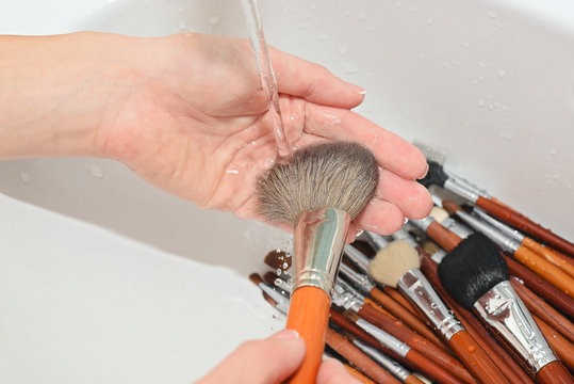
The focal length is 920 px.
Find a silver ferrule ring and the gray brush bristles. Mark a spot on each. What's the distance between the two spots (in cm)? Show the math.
Silver ferrule ring: at (514, 324), depth ≈ 51.7 cm
Gray brush bristles: at (318, 181), depth ≈ 47.6 cm
Gap across the image ≈ 13.7 cm
Depth gap = 51.7 − 47.6 = 4.1 cm
Distance = √(gap across the image² + depth gap²) = √(13.7² + 4.1²) = 14.3 cm
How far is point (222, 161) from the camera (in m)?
0.527
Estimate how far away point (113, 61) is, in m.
0.502
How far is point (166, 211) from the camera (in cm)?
59.1
